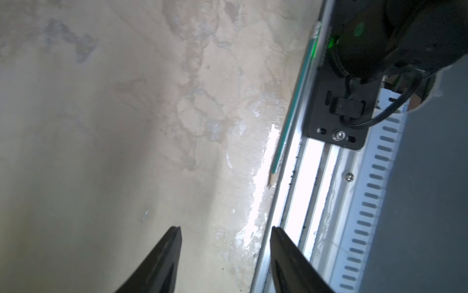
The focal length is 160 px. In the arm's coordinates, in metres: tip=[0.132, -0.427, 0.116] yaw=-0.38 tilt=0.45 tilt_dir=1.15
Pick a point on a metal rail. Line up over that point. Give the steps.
Metal rail: pixel (311, 157)
Spot straight below the gripper: (227, 188)
Gap right in the picture ~ 0.099 m
Gap up in the picture ~ 0.033 m
Picture right, in the arm's axes = (cos(yaw), sin(yaw)) = (cos(-0.38), sin(-0.38)) = (0.929, -0.371)
Picture up, in the arm's axes = (-sin(yaw), cos(yaw)) = (0.371, 0.929)
Move = gap right * picture right + gap up * picture up = 0.099 * (0.929, -0.371) + 0.033 * (0.371, 0.929) = (0.104, -0.006) m
Target = tip + move = (0.132, -0.427) + (0.104, -0.006) = (0.236, -0.433) m
Distance to move = sqrt(0.104**2 + (-0.006)**2) = 0.104 m
Lined up already (within 0.02 m)? 0.104 >= 0.02, so no
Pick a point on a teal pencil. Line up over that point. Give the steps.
Teal pencil: pixel (292, 109)
Spot straight below the gripper: (227, 188)
Gap right in the picture ~ 0.076 m
Gap up in the picture ~ 0.085 m
Picture right, in the arm's axes = (cos(yaw), sin(yaw)) = (cos(-0.38), sin(-0.38)) = (0.929, -0.371)
Picture up, in the arm's axes = (-sin(yaw), cos(yaw)) = (0.371, 0.929)
Move = gap right * picture right + gap up * picture up = 0.076 * (0.929, -0.371) + 0.085 * (0.371, 0.929) = (0.102, 0.051) m
Target = tip + move = (0.132, -0.427) + (0.102, 0.051) = (0.234, -0.376) m
Distance to move = sqrt(0.102**2 + 0.051**2) = 0.114 m
Lined up already (within 0.02 m)? 0.114 >= 0.02, so no
